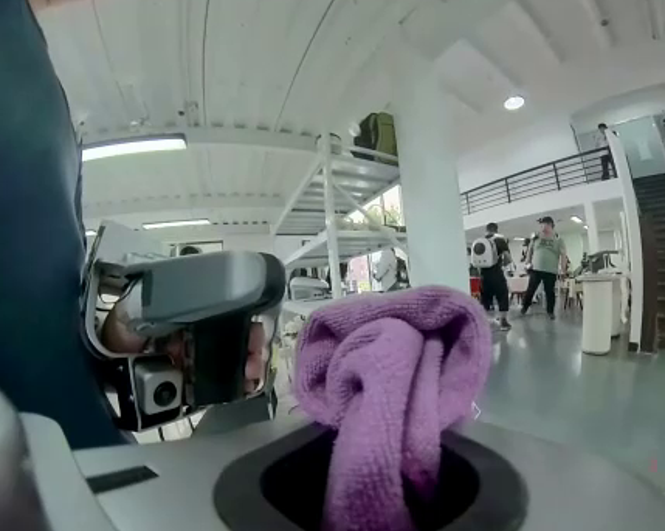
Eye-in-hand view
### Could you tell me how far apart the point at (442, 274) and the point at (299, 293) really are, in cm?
The point at (442, 274) and the point at (299, 293) sit about 173.6 cm from each other.

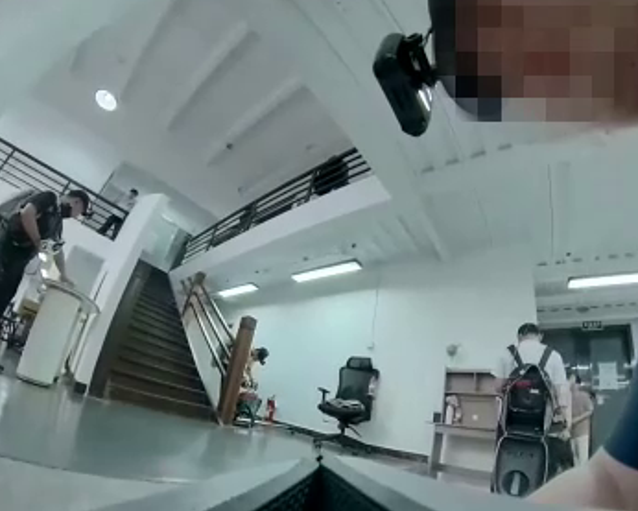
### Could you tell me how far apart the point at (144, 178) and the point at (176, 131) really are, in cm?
The point at (144, 178) and the point at (176, 131) sit about 143.2 cm from each other.

